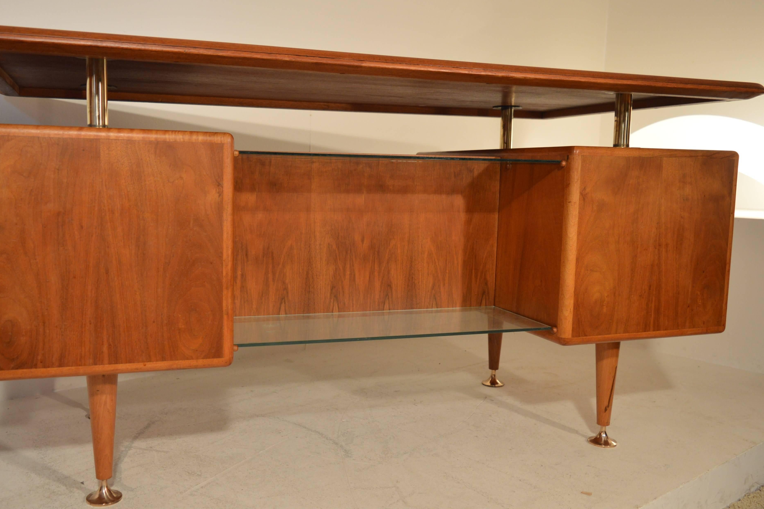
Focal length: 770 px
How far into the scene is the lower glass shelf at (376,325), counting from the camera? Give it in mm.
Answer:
1596 millimeters.
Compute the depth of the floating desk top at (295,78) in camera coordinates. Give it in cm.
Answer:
143.0 centimeters.
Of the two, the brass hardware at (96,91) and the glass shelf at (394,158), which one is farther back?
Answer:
The glass shelf.
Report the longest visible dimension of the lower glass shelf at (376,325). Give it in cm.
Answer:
64.5 centimeters.
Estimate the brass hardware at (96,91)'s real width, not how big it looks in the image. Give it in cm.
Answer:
3.5 centimeters.
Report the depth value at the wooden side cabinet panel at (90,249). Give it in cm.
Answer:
124.7 centimeters.
